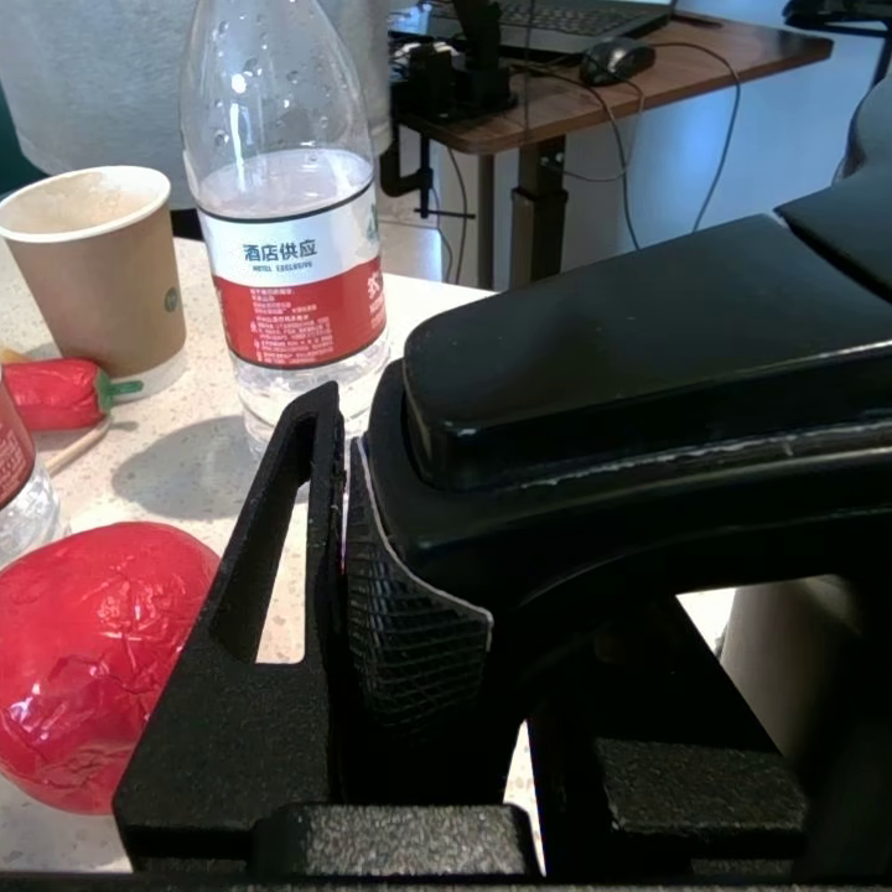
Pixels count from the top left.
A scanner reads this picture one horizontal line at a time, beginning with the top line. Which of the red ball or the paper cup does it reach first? the paper cup
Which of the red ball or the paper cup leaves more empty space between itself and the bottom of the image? the paper cup
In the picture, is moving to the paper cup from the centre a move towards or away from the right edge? away from
